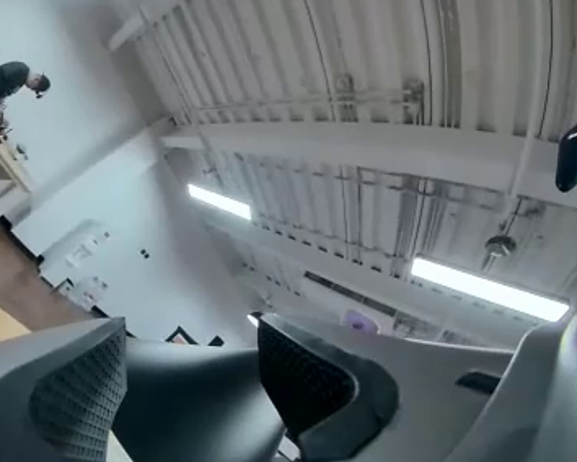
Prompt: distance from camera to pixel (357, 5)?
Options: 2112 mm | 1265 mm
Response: 1265 mm

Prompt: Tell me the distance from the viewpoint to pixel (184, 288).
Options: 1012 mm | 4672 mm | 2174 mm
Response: 4672 mm

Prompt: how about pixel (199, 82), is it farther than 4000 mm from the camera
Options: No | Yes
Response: No

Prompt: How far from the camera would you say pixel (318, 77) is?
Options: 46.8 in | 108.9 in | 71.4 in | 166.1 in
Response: 71.4 in

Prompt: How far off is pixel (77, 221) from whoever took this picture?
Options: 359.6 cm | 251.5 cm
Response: 251.5 cm

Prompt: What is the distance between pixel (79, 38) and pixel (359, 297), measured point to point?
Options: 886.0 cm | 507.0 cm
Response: 507.0 cm

